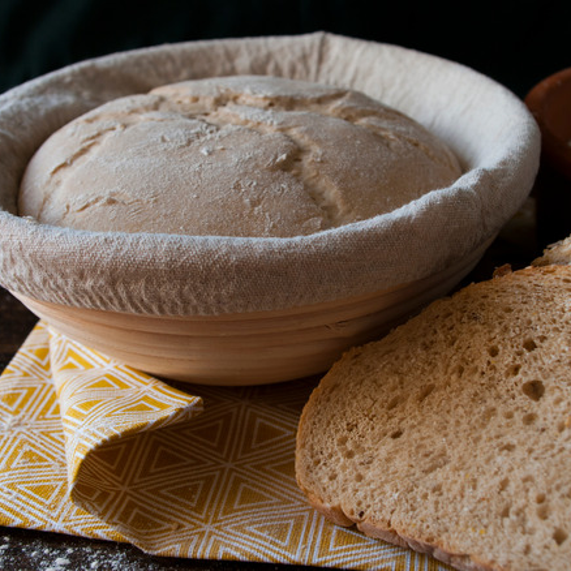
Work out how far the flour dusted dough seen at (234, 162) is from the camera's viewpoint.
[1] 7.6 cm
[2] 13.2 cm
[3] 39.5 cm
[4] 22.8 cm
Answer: [3]
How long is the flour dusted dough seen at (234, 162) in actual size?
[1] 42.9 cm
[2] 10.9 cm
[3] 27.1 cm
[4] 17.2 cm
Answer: [4]
